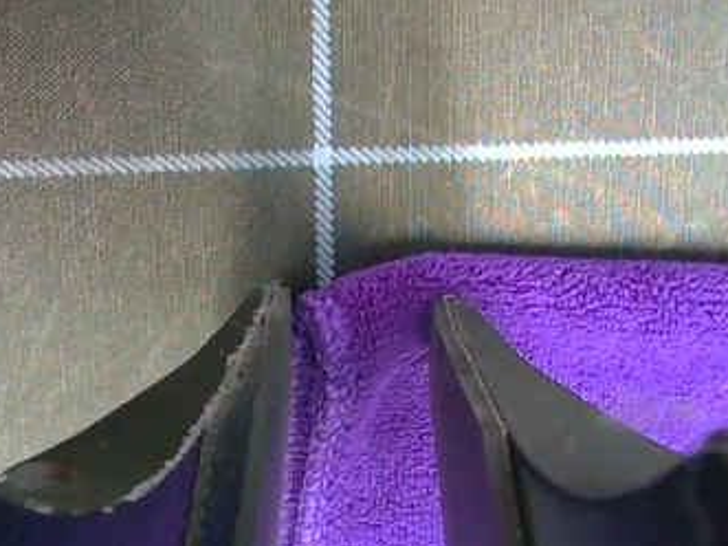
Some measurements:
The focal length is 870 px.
<question>Find the difference in distance from the camera, the surface at (390,252) versus the surface at (207,450). Answer in centimeters.</question>
<answer>7.1 cm</answer>
<question>Give me the range from the camera to the surface at (73,412). Answer in centimeters.</question>
<answer>15.5 cm</answer>
<question>How far back from the lens is the surface at (539,60) in centimeters?</question>
<answer>14.8 cm</answer>
<question>From this vantage point, how far off is the surface at (243,181) in centimeters?</question>
<answer>14.8 cm</answer>
